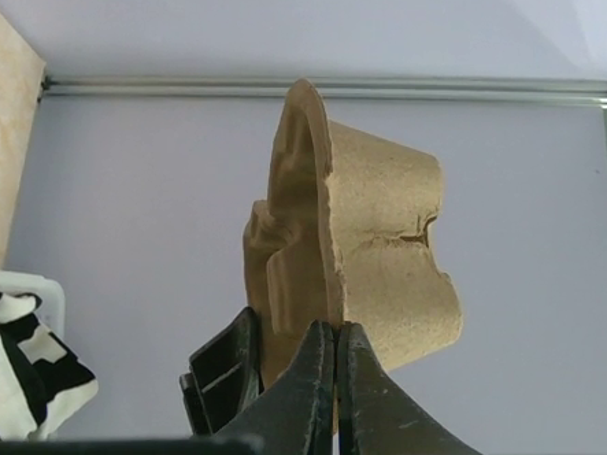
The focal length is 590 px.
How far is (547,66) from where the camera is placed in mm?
936

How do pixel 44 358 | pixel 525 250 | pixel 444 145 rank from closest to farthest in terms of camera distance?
pixel 44 358
pixel 525 250
pixel 444 145

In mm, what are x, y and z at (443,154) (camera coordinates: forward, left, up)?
(973, -231, 120)

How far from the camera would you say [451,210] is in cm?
94.1

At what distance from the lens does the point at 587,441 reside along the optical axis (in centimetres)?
80.7

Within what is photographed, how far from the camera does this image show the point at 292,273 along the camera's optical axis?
0.17 metres

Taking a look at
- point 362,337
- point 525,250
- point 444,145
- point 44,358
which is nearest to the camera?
point 362,337

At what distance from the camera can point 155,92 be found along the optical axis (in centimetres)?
105.3

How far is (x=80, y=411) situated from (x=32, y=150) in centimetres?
45.6

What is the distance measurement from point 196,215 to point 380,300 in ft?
2.82

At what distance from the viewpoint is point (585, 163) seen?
0.94 metres

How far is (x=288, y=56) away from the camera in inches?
38.21

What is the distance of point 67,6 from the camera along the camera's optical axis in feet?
2.94

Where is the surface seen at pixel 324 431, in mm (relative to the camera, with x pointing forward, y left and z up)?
(83, -3, -29)

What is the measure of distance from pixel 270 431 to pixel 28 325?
848 millimetres

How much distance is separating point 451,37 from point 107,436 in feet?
2.59

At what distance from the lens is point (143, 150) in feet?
3.39

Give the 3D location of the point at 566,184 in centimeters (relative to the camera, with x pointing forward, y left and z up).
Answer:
(93.2, -42.3, 6.9)

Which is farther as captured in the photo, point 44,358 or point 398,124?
point 398,124

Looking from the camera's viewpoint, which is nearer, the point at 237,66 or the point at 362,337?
the point at 362,337

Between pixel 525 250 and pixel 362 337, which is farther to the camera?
pixel 525 250

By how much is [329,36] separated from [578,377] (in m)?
0.63

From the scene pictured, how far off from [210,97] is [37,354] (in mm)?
501
